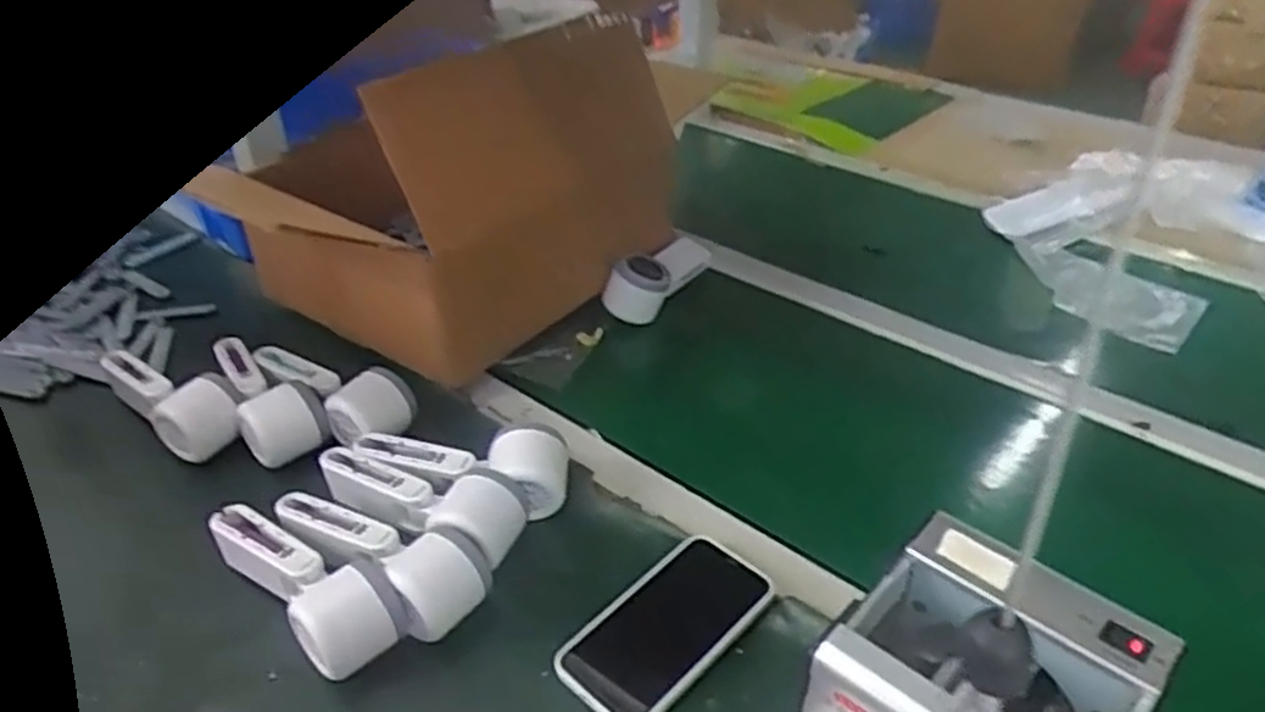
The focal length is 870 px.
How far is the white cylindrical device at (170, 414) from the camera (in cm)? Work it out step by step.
Edges: (110, 351), (212, 457)
True size ≈ 12.5 cm
Apparent size = √((212 − 110)² + (457 − 351)²) = 147 px
Depth = focal length × true size ÷ apparent size = 870 × 12.5 ÷ 147 = 74.0 cm
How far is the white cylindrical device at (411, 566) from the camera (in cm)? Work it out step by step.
Edges: (287, 494), (447, 632)
True size ≈ 14.5 cm
Apparent size = √((447 − 287)² + (632 − 494)²) = 211 px
Depth = focal length × true size ÷ apparent size = 870 × 14.5 ÷ 211 = 59.8 cm
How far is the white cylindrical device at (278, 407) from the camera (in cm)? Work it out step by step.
Edges: (275, 348), (275, 469)
True size ≈ 10.3 cm
Apparent size = 469 − 348 = 121 px
Depth = focal length × true size ÷ apparent size = 870 × 10.3 ÷ 121 = 74.1 cm
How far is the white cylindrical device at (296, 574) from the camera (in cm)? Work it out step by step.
Edges: (230, 504), (367, 664)
True size ≈ 14.0 cm
Apparent size = √((367 − 230)² + (664 − 504)²) = 211 px
Depth = focal length × true size ÷ apparent size = 870 × 14.0 ÷ 211 = 57.7 cm
